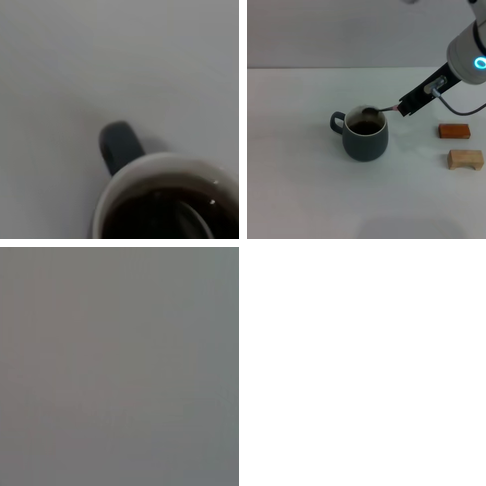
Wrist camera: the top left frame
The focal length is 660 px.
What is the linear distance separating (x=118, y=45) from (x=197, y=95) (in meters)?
0.065

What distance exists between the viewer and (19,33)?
17.73 inches

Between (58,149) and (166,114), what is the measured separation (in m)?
0.072

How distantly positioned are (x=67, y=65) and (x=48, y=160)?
69mm

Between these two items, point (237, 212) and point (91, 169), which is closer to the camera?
point (237, 212)

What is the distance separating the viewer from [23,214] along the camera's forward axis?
392 mm

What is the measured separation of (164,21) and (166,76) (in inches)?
1.75

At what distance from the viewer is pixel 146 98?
0.426 meters

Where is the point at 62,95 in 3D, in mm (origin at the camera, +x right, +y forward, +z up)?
(-37, 428, 16)

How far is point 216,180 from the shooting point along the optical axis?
12.50 inches

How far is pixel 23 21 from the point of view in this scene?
45.5 centimetres

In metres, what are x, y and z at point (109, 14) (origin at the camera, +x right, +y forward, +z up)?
(-0.007, 0.456, 0.073)

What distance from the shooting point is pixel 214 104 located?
0.423 m

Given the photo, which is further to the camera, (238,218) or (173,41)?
(173,41)

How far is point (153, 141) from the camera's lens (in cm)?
41.2

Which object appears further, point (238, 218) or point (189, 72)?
point (189, 72)

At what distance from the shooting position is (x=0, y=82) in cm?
43.3

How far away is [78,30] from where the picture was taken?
451 millimetres

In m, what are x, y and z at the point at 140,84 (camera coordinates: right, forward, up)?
(0.014, 0.431, 0.023)

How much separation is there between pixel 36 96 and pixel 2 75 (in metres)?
0.028

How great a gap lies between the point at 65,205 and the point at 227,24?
0.548 feet
